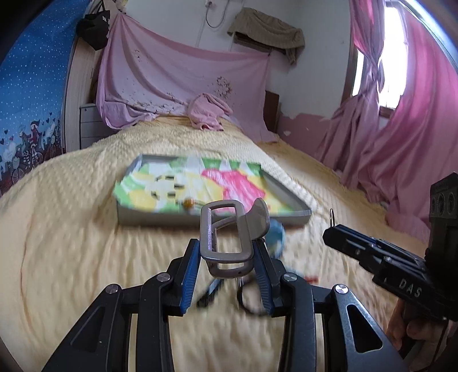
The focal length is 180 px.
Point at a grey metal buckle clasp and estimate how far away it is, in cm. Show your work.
Pixel: (253, 225)
Opposite edges: (199, 237), (260, 237)
Size in pixels = 260 - 199 = 61 px
True size: about 4.1 cm
Distance from the camera = focal length * true size / size in pixels = 180 * 4.1 / 61 = 12.1 cm
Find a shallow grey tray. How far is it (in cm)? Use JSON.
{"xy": [128, 216], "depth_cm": 20.6}
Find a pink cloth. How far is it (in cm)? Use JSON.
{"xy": [150, 75], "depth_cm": 113.3}
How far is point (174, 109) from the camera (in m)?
1.20
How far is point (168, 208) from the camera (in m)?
0.28
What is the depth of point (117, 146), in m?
0.46
